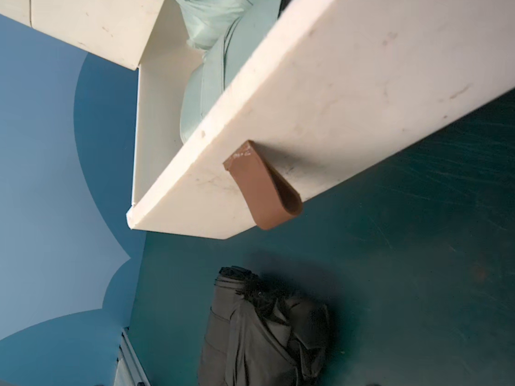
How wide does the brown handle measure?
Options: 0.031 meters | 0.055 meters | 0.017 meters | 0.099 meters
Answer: 0.017 meters
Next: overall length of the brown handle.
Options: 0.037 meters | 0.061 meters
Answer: 0.037 meters
